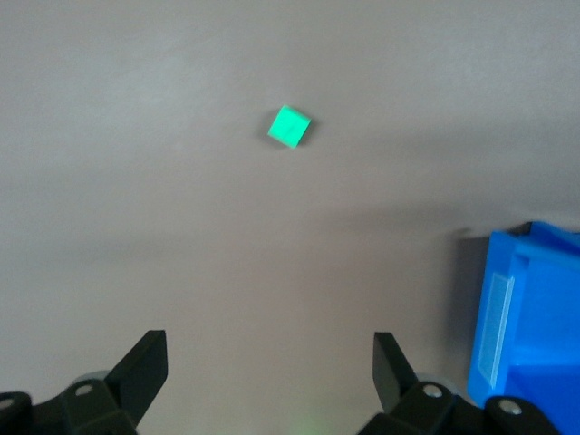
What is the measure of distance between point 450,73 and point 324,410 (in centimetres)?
51.7

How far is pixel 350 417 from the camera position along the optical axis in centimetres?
56.1

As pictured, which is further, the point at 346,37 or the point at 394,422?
the point at 346,37

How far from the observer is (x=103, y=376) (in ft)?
0.39

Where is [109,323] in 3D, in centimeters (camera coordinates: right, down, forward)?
(-28.0, 15.5, 53.3)

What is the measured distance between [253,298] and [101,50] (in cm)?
37.5

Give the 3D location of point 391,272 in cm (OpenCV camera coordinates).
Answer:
(13.8, 7.1, 48.7)

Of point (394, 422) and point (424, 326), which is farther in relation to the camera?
point (424, 326)

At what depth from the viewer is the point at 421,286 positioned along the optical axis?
491 mm

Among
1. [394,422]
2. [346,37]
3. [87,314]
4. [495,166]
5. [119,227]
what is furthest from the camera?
[87,314]

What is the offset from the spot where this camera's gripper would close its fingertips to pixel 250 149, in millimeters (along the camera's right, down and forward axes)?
(-44, -154, 285)

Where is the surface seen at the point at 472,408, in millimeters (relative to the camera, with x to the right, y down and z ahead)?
(54, 56, 105)

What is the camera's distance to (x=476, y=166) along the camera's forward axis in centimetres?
44.1

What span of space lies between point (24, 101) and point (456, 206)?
1.878 feet

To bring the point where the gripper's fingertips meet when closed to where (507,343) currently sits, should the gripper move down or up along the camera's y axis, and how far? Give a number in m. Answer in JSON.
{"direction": "down", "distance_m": 0.083}

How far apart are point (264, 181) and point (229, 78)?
133 millimetres

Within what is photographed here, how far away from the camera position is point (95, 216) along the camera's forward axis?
48.4cm

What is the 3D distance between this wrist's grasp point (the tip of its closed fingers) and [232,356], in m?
0.41

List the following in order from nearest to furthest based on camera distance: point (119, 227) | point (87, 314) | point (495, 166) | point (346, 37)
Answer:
point (346, 37)
point (495, 166)
point (119, 227)
point (87, 314)

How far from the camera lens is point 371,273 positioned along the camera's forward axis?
19.25 inches

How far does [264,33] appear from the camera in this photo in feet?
1.35

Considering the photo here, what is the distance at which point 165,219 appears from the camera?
0.48 metres

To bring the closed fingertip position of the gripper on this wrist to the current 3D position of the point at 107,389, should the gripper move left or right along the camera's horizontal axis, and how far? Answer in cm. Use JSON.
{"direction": "left", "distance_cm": 4.6}

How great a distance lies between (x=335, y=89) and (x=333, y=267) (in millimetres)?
234

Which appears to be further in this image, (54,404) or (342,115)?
(342,115)

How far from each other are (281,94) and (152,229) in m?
0.25

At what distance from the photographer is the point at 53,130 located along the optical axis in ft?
1.49
